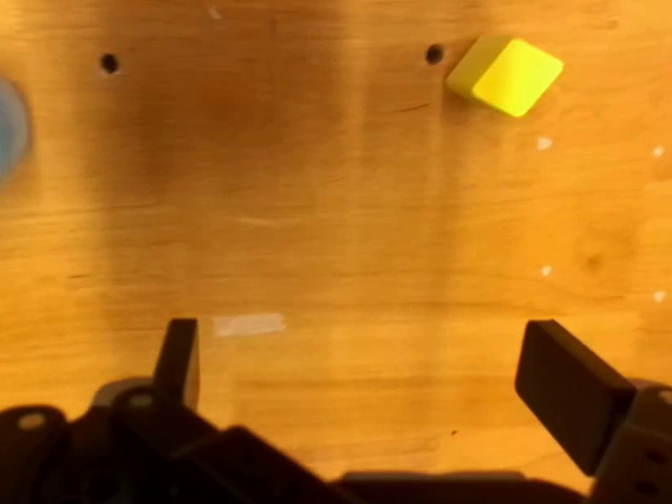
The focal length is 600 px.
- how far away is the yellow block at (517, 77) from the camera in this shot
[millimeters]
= 267
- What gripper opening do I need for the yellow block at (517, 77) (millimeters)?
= 40
